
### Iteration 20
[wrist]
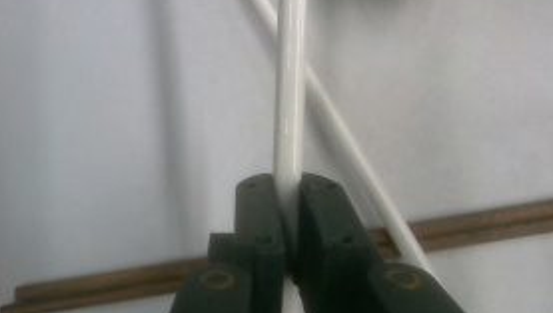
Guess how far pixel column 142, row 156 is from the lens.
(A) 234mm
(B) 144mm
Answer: (B) 144mm
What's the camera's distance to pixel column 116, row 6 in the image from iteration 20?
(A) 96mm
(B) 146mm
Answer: (B) 146mm
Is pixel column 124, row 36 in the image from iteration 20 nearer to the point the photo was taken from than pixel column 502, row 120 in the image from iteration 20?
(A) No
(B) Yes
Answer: (B) Yes

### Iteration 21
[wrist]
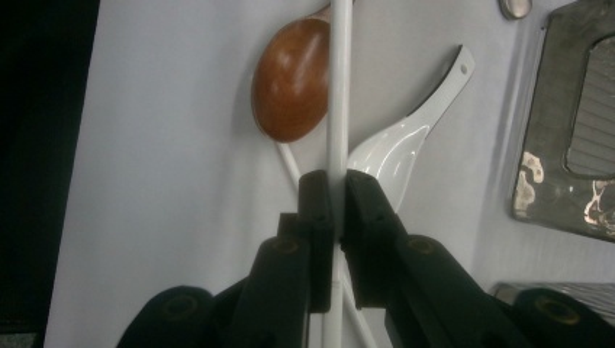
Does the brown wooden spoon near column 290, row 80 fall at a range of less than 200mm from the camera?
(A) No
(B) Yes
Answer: (B) Yes
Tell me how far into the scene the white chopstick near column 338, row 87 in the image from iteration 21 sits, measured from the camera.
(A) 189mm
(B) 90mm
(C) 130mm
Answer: (B) 90mm
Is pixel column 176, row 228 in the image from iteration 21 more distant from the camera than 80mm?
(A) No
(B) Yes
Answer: (B) Yes
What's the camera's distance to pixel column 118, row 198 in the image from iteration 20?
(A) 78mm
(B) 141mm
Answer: (B) 141mm
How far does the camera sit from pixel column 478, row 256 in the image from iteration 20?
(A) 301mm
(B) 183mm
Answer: (B) 183mm
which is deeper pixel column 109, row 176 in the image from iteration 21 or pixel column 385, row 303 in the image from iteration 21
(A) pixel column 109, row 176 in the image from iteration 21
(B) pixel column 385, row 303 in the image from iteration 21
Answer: (A) pixel column 109, row 176 in the image from iteration 21
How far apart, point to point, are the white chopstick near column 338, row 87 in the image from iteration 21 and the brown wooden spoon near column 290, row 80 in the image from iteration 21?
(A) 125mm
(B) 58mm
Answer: (B) 58mm
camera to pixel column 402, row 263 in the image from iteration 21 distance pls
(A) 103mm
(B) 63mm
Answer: (B) 63mm
